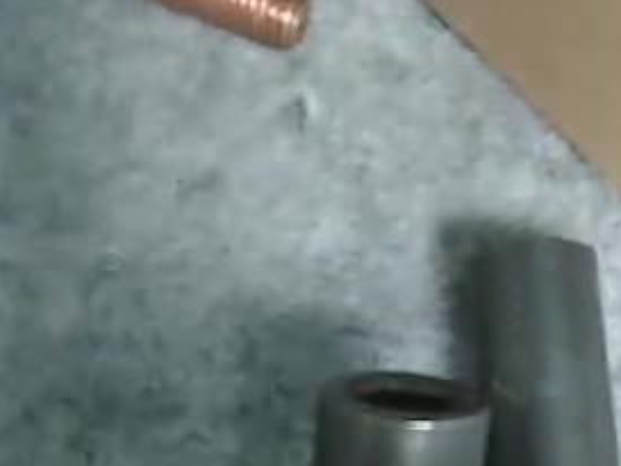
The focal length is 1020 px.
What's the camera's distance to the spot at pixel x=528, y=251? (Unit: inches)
5.6
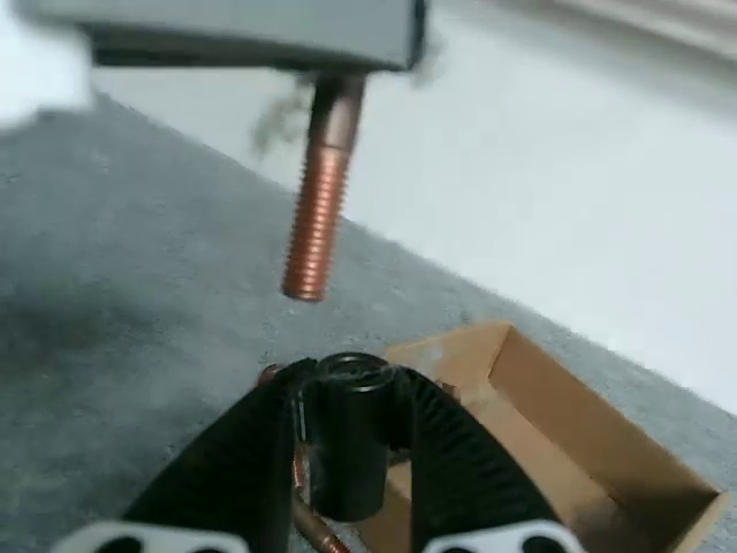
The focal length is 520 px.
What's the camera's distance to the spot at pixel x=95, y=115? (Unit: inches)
22.3
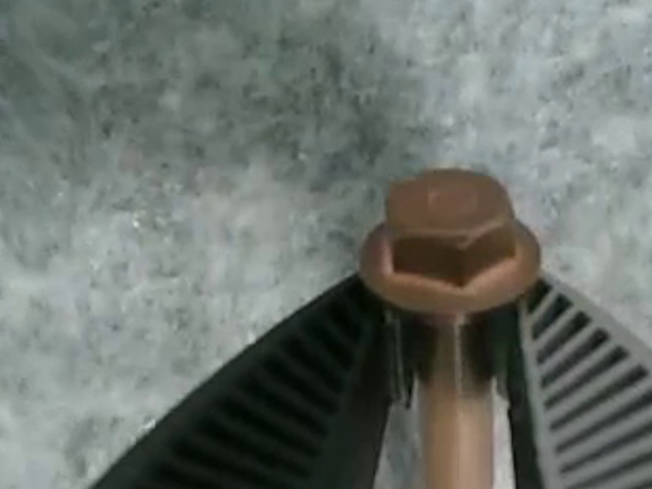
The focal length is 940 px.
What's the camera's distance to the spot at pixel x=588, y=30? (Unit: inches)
5.2
